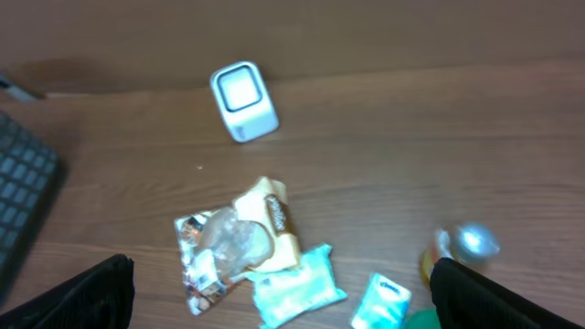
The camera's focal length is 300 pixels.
Question: From the wrist cam's point of view, where is the packet located at 293,291 relative to the gripper's aim, horizontally and vertically in inches? Answer in JSON. Count left and up as positive.
Answer: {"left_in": -0.2, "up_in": -10.1}

Question: Going 17 inches along the direction the fingers point: short of the packet located at 293,291 still? Answer in JSON.
Answer: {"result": false}

